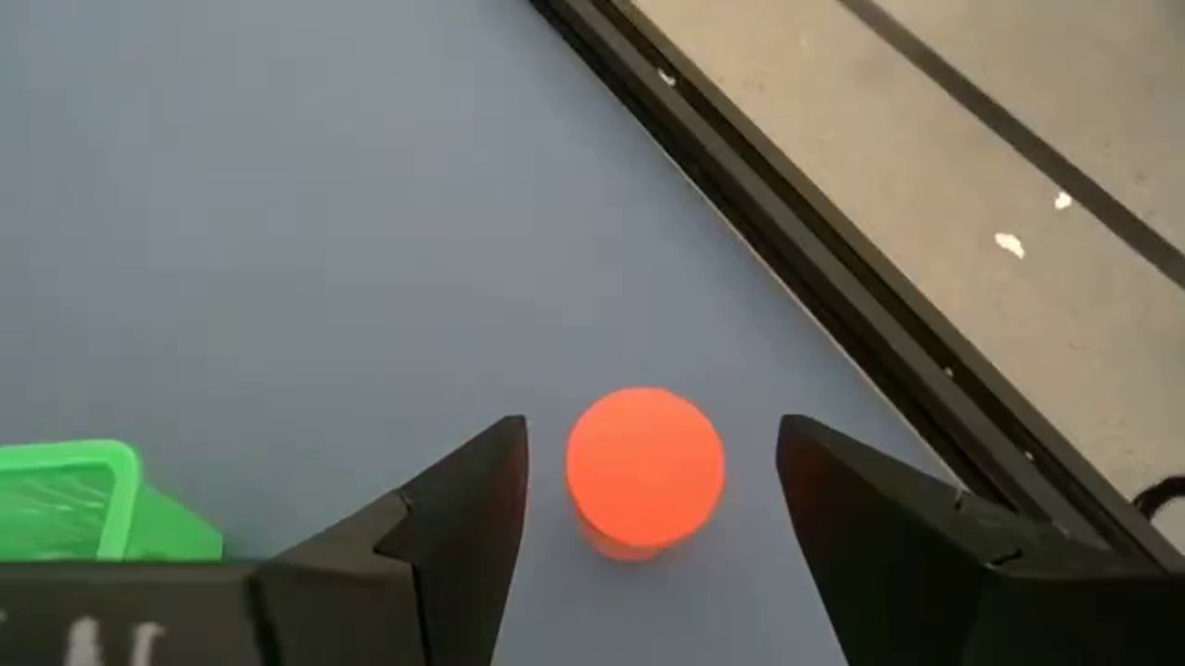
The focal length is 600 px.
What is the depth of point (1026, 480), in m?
0.15
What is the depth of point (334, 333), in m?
0.17
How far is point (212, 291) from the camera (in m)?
0.18
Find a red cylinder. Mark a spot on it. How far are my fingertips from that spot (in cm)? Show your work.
Where the fingertips would meet: at (653, 436), depth ≈ 10.9 cm
Red cylinder: at (643, 468), depth ≈ 10.2 cm
Forward = object depth - fingertip depth = 10.2 - 10.9 = -0.7 cm
Right of the fingertips ≈ -0.2 cm
Down from the fingertips ≈ 0.4 cm
Distance = sqrt(forward^2 + right^2 + down^2) = sqrt((-0.7)^2 + (-0.2)^2 + 0.4^2) = 0.8 cm
